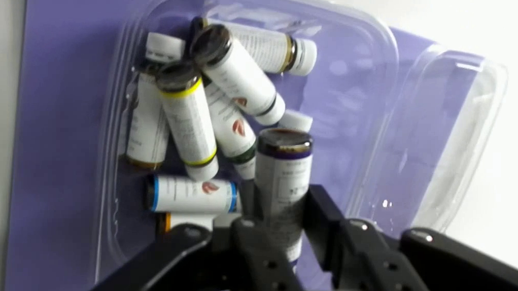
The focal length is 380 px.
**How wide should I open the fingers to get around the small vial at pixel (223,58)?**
24 millimetres

